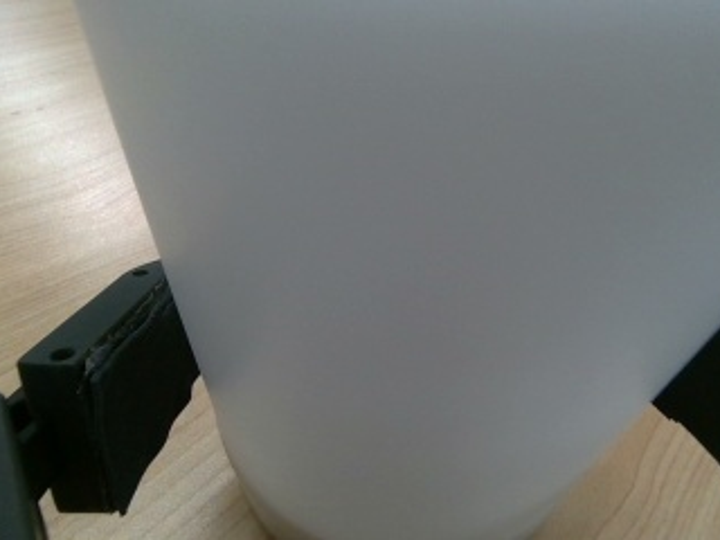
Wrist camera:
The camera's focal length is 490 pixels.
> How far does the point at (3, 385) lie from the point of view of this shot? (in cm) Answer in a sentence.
The point at (3, 385) sits 13.5 centimetres from the camera.
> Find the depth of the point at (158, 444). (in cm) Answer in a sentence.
The distance from the camera to the point at (158, 444) is 8.1 centimetres.
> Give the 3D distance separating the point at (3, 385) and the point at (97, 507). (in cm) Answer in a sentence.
The straight-line distance between the point at (3, 385) and the point at (97, 507) is 8.8 centimetres.
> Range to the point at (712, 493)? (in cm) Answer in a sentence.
The point at (712, 493) has a depth from the camera of 12.6 centimetres.
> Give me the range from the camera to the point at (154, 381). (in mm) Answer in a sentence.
The camera sees the point at (154, 381) at a depth of 78 millimetres.
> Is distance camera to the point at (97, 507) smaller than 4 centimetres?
nope
